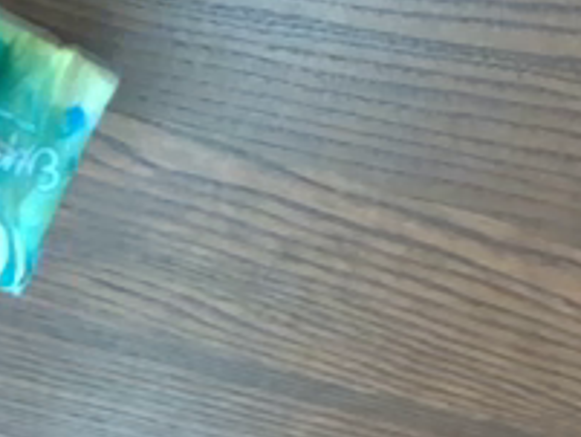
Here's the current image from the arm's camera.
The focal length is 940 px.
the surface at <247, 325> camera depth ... 32.8 cm
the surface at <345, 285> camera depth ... 33.2 cm
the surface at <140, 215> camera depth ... 30.6 cm
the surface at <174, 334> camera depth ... 32.3 cm
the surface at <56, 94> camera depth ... 25.6 cm
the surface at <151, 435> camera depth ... 33.4 cm
